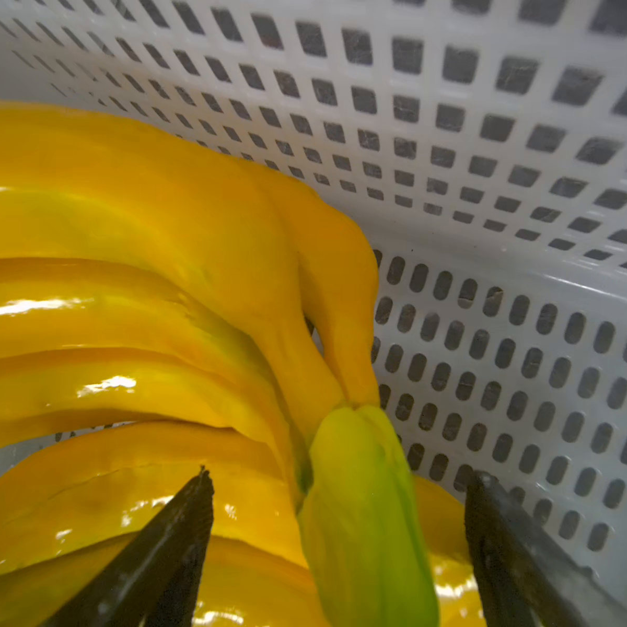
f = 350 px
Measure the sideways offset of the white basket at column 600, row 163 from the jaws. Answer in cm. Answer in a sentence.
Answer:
Measured sideways from the fingers, the position of the white basket at column 600, row 163 is 5.8 cm to the right.
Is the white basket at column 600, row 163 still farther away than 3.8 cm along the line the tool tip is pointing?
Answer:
no
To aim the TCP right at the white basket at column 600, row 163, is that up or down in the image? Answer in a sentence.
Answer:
To aim directly at the white basket at column 600, row 163, the end effector must shift, in its own camera frame, up.
